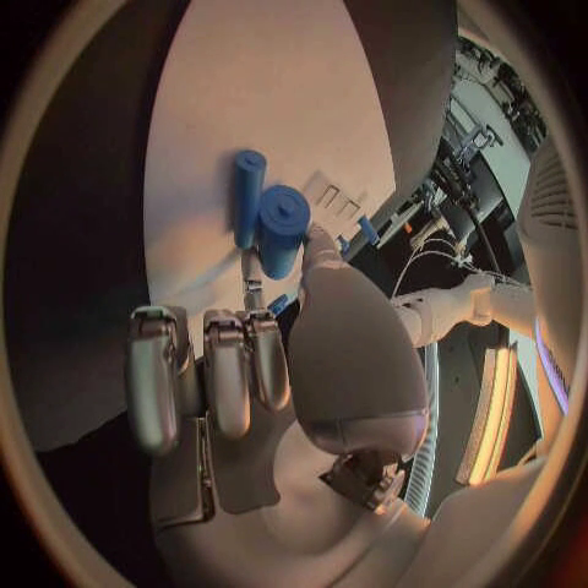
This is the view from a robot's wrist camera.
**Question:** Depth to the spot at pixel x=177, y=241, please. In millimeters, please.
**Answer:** That's 84mm.

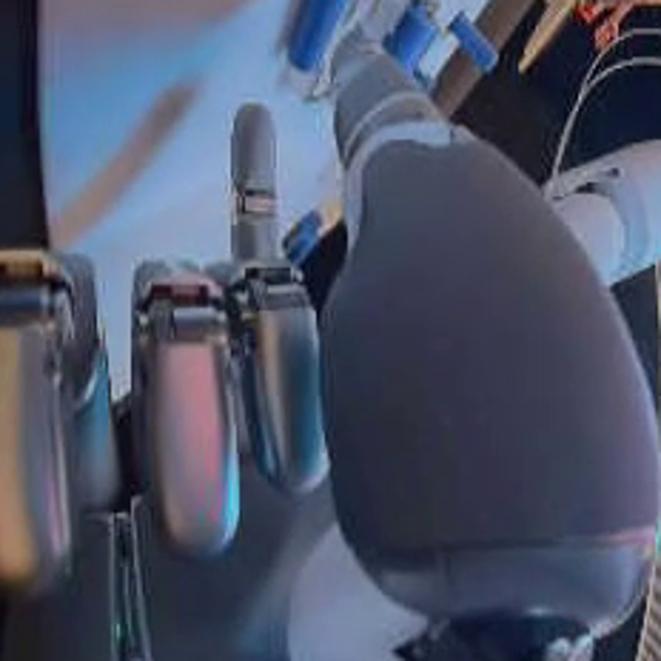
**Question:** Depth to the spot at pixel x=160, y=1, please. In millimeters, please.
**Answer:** That's 83mm.

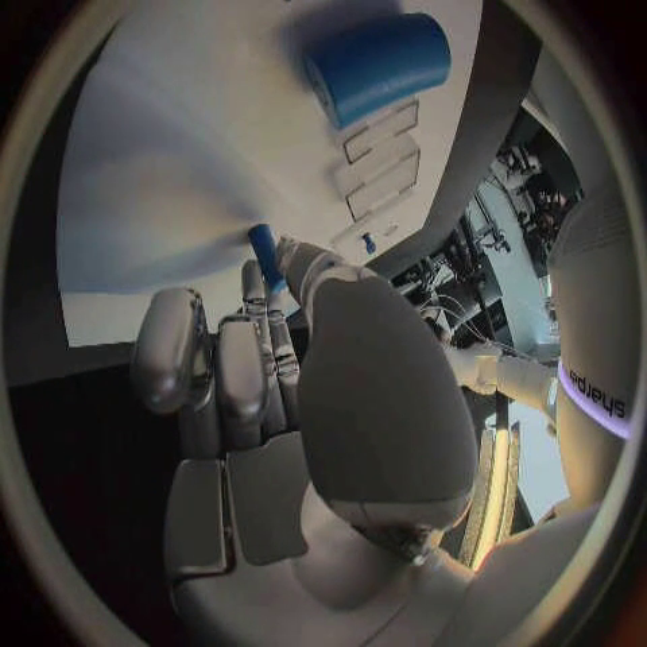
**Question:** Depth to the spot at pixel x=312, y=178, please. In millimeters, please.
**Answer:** That's 114mm.

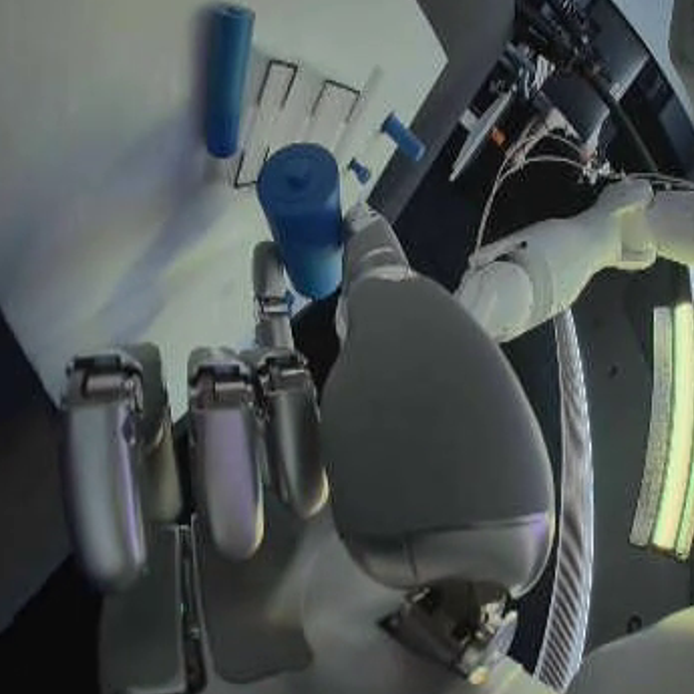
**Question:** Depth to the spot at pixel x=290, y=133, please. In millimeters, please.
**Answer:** That's 124mm.

